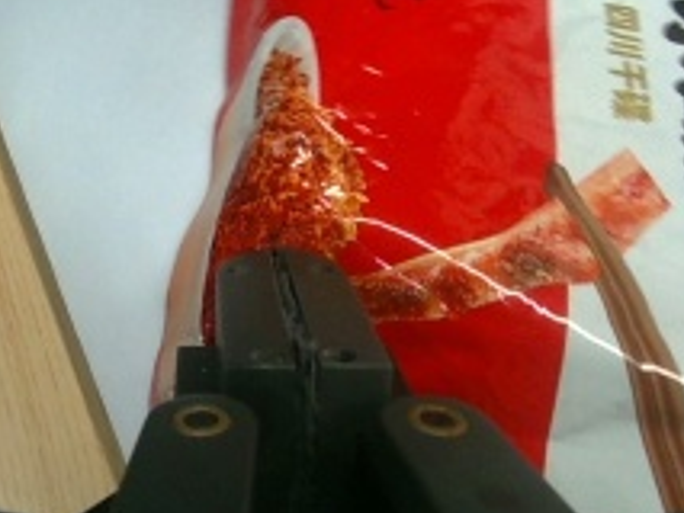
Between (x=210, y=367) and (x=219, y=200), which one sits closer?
(x=210, y=367)

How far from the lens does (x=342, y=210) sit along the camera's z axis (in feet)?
0.326

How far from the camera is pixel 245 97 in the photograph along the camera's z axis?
0.128m

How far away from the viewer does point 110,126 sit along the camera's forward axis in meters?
0.142

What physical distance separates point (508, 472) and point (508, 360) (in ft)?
0.107

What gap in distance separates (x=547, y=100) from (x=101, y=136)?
8.7 cm

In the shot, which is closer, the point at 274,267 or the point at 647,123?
the point at 274,267

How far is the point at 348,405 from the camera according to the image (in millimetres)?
75

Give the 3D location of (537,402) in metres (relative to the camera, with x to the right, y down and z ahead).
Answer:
(0.025, 0.019, 0.096)

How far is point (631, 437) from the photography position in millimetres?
112

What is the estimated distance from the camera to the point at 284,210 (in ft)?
0.328

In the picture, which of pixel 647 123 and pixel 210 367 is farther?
pixel 647 123

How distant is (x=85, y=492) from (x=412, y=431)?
77 mm

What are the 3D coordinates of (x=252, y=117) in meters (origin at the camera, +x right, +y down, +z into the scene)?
(-0.016, -0.024, 0.122)

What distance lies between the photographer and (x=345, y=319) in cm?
8.3

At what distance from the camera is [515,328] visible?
0.321 feet

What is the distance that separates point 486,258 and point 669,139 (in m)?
0.052

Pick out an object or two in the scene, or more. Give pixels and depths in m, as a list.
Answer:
- red seasoning packet (435,126): 0.127 m
